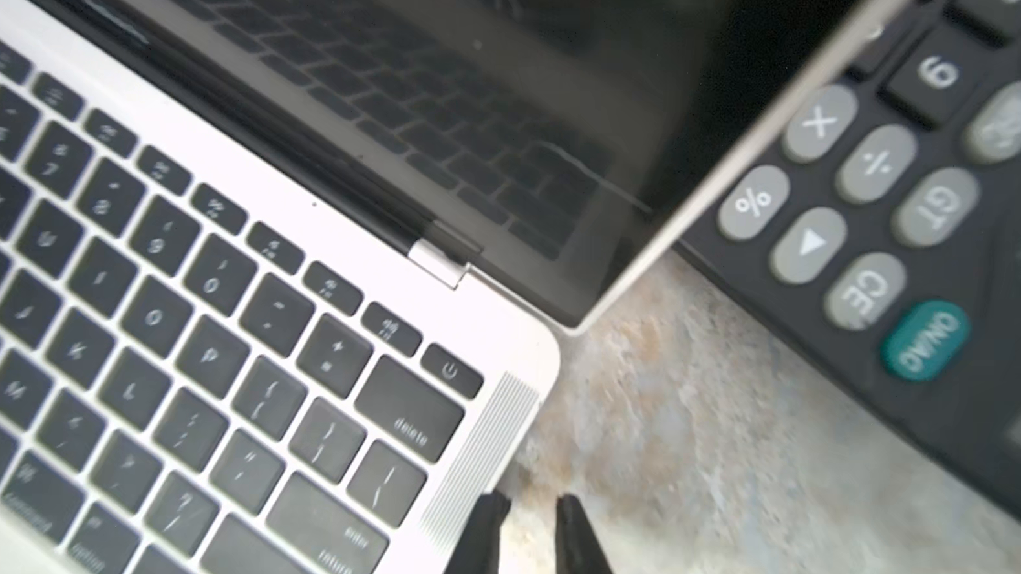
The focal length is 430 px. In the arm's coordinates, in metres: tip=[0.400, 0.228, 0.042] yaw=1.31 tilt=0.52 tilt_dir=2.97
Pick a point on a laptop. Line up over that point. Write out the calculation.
Laptop: at (495, 421)
Spot straight below the gripper: (540, 470)
Offset right in the picture ~ -0.013 m
Offset up in the picture ~ 0.013 m
Picture right, in the arm's axes = (cos(yaw), sin(yaw)) = (cos(1.31), sin(1.31)) = (0.258, 0.966)
Picture up, in the arm's axes = (-sin(yaw), cos(yaw)) = (-0.966, 0.258)
Move = offset right * picture right + offset up * picture up = -0.013 * (0.258, 0.966) + 0.013 * (-0.966, 0.258) = (-0.016, -0.009) m
New position = tip + move = (0.400, 0.228) + (-0.016, -0.009) = (0.384, 0.219) m
Length of the move = sqrt((-0.016)**2 + (-0.009)**2) = 0.018 m
Lined up to begin with (within 0.02 m)? 0.018 < 0.02, so yes
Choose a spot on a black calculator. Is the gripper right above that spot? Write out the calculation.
Black calculator: at (1014, 221)
Spot straight below the gripper: (540, 470)
Offset right in the picture ~ 0.098 m
Offset up in the picture ~ 0.060 m
Picture right, in the arm's axes = (cos(yaw), sin(yaw)) = (cos(1.31), sin(1.31)) = (0.258, 0.966)
Picture up, in the arm's axes = (-sin(yaw), cos(yaw)) = (-0.966, 0.258)
Move = offset right * picture right + offset up * picture up = 0.098 * (0.258, 0.966) + 0.060 * (-0.966, 0.258) = (-0.033, 0.110) m
New position = tip + move = (0.400, 0.228) + (-0.033, 0.110) = (0.367, 0.338) m
Length of the move = sqrt((-0.033)**2 + 0.110**2) = 0.115 m
Lined up (within 0.02 m)? 0.115 >= 0.02, so no
